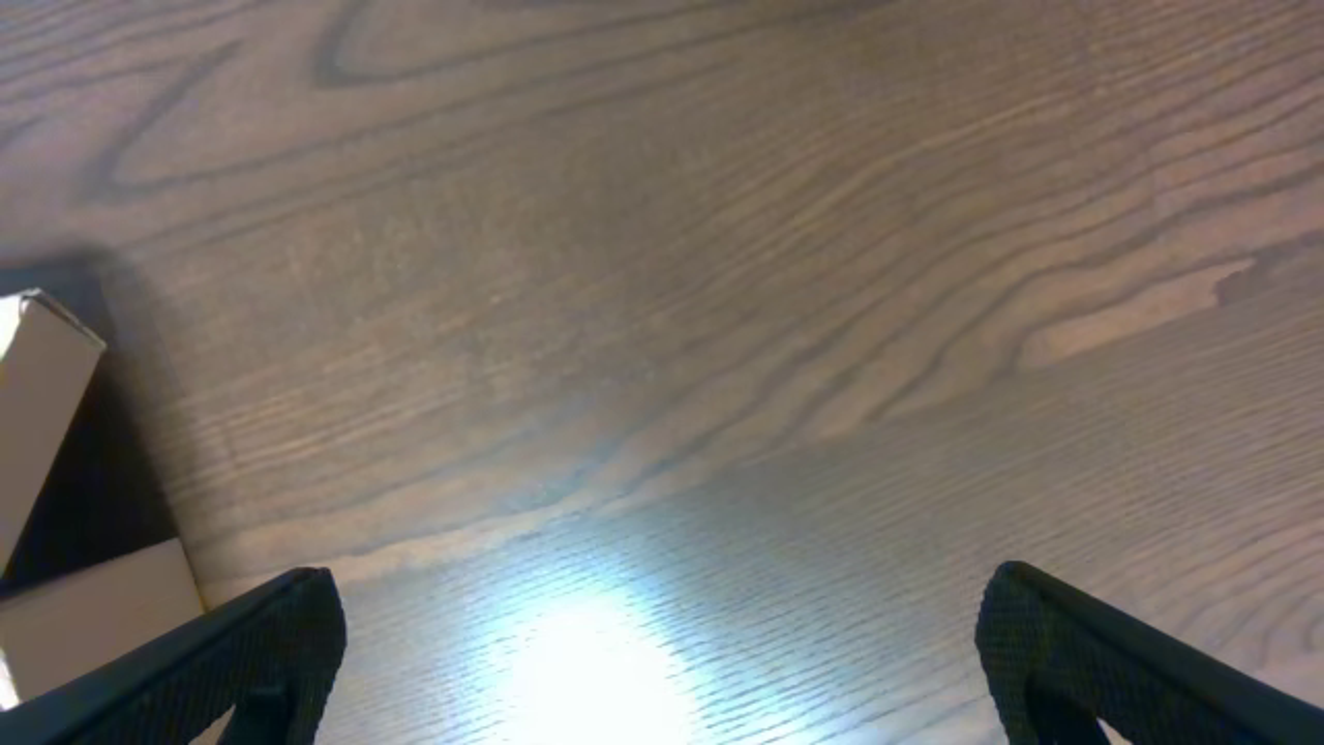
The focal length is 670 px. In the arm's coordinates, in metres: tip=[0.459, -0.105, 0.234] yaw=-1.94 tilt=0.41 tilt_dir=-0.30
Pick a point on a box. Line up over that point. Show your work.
Box: at (52, 350)
Where the gripper would land: (673, 431)
Offset right in the picture ≈ -0.299 m
Offset up in the picture ≈ 0.038 m
Picture right, in the arm's axes = (cos(yaw), sin(yaw)) = (cos(-1.94), sin(-1.94)) = (-0.361, -0.933)
Picture up, in the arm's axes = (-sin(yaw), cos(yaw)) = (0.933, -0.361)
Move = offset right × picture right + offset up × picture up = -0.299 × (-0.361, -0.933) + 0.038 × (0.933, -0.361) = (0.143, 0.265) m
Goal = tip + move = (0.459, -0.105) + (0.143, 0.265) = (0.602, 0.160) m
Length of the move = √(0.143² + 0.265²) = 0.301 m
Lined up before moving (within 0.02 m)? 0.301 ≥ 0.02, so no
